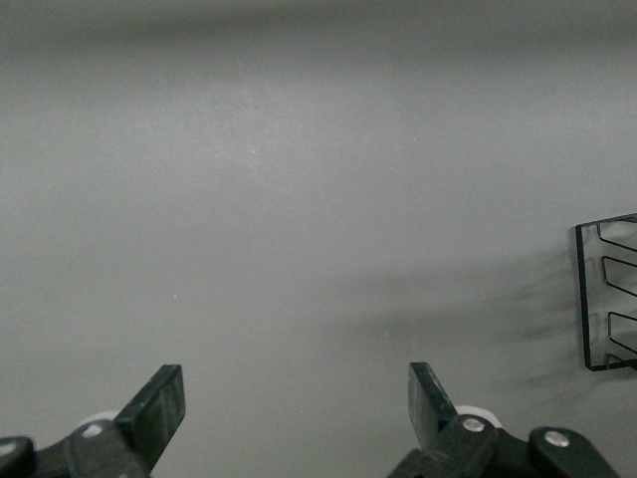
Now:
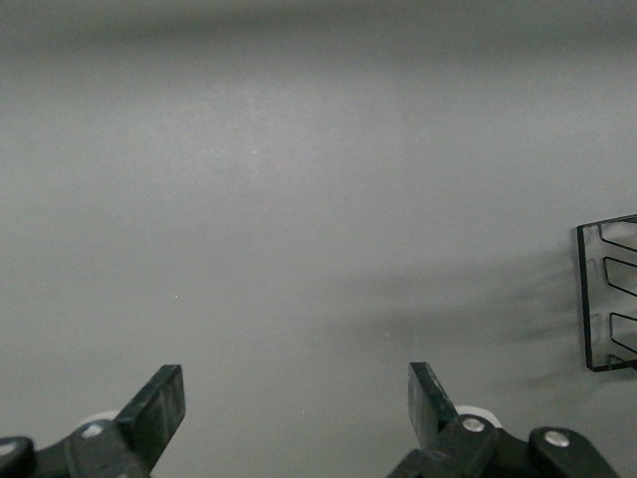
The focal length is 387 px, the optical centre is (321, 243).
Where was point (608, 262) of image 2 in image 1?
[606, 261]
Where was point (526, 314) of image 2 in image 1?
[524, 313]
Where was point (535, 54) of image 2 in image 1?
[534, 53]
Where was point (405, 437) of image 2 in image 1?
[405, 437]
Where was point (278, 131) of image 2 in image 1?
[276, 131]
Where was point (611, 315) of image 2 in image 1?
[610, 314]
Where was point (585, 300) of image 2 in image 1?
[584, 299]
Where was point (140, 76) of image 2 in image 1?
[138, 75]
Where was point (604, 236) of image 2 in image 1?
[603, 235]
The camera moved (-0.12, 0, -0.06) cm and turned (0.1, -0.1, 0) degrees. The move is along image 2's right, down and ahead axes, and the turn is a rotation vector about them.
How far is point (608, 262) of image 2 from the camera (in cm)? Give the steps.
Same point in image 1: (606, 261)
Lens distortion: small
With the camera's turn undone = (606, 261) rotated by (-0.1, 0.1, 0) degrees = (607, 262)
Shift in x = 607 - 608 = -1 px, too small to triangulate
Depth by eye ≈ 56.4 cm
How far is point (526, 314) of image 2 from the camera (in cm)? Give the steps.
Same point in image 1: (524, 313)
Lens distortion: small
With the camera's turn undone = (524, 313) rotated by (-0.1, 0.1, 0) degrees = (525, 314)
Shift in x = 525 - 526 = -1 px, too small to triangulate
Depth by eye ≈ 57.9 cm
